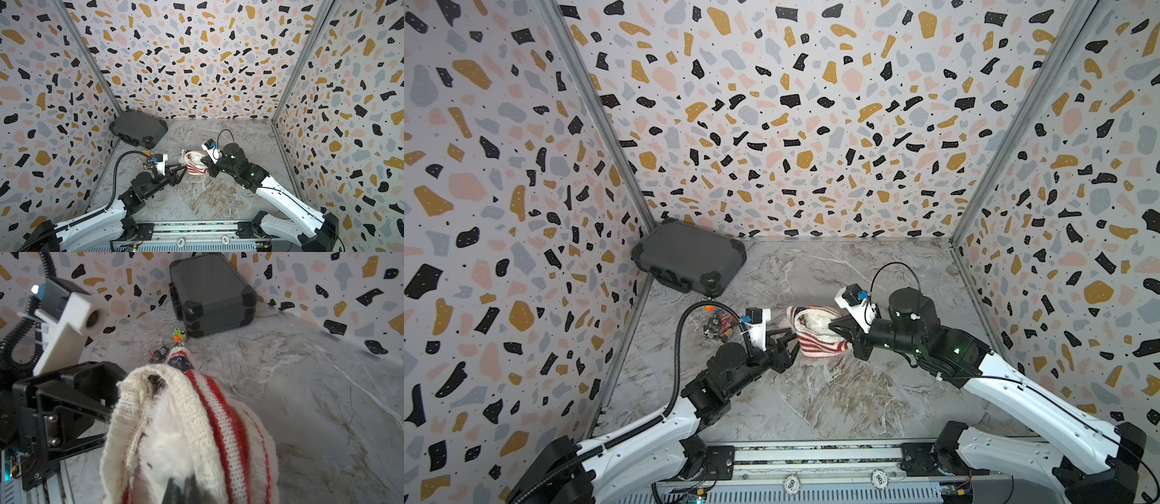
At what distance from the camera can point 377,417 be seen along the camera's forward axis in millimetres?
401

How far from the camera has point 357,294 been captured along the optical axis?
489mm

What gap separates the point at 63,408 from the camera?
13.9 centimetres

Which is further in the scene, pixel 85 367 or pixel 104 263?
pixel 104 263

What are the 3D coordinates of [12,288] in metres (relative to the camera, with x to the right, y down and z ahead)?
(-0.520, -0.231, 0.440)

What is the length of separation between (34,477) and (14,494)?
4.8cm

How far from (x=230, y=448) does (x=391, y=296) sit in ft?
1.887

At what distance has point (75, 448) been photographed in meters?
0.148

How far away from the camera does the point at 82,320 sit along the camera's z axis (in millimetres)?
147

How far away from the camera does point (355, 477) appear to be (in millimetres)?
340

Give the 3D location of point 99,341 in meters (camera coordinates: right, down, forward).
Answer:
(-0.356, -0.116, 0.588)

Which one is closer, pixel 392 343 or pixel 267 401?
pixel 267 401

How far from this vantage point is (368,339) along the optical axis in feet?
1.695

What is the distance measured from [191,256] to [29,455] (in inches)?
31.75

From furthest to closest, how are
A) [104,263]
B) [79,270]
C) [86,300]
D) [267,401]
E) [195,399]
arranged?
[104,263]
[79,270]
[267,401]
[86,300]
[195,399]

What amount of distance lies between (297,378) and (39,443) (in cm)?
49.2

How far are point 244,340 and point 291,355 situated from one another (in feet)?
0.421

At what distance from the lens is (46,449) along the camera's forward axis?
5.47 inches

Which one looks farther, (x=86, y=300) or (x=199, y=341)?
(x=199, y=341)

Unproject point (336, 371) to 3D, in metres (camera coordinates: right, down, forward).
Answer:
(0.317, -0.014, 0.471)

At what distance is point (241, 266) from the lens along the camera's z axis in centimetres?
68.6

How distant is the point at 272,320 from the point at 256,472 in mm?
578

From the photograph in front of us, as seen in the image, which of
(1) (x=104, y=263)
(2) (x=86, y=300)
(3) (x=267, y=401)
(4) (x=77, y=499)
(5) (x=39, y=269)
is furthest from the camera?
(1) (x=104, y=263)
